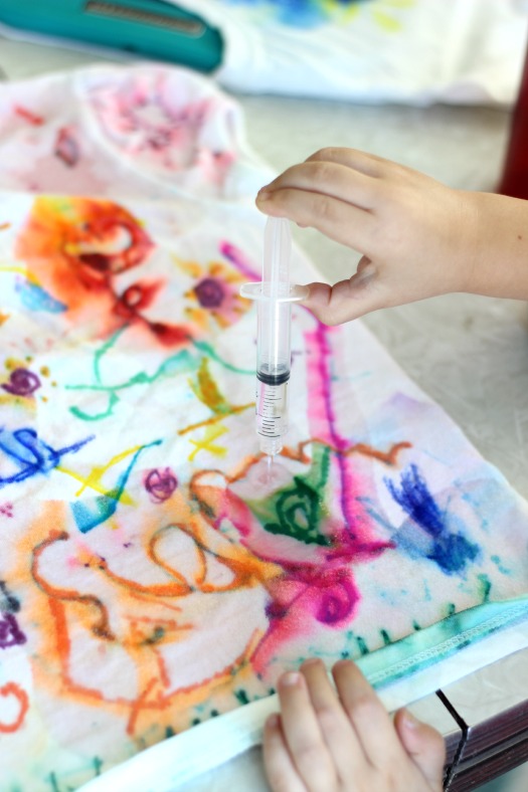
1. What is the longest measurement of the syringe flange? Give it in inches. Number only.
1.2
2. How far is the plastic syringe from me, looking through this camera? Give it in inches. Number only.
22.7
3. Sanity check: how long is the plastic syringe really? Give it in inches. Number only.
4.3
